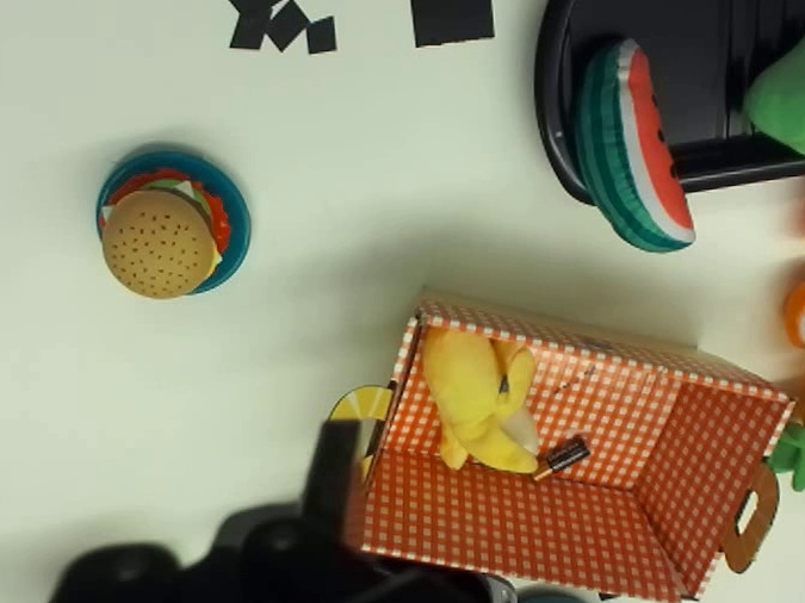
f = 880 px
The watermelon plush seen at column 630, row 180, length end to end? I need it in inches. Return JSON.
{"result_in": 4.8}
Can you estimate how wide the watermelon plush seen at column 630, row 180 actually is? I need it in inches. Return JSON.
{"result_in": 2.0}
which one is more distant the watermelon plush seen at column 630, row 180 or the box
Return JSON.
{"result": "box"}
